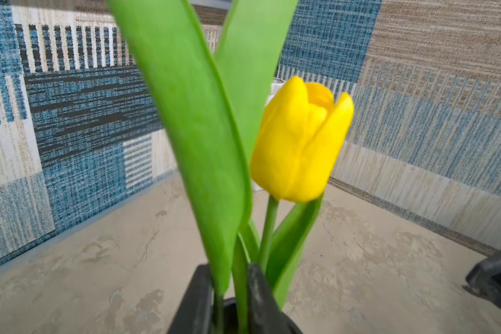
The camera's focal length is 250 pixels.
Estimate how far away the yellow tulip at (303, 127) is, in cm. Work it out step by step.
Actual span ≈ 4.4 cm
Endpoints: (280, 199), (318, 84)
Span in pixels = sqrt((318 - 280)^2 + (199 - 84)^2) = 121 px
Depth = focal length * actual span / span in pixels = 250 * 4.4 / 121 = 9.1 cm
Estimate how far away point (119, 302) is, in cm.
34.4
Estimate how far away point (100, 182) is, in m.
0.49
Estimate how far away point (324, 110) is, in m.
0.09
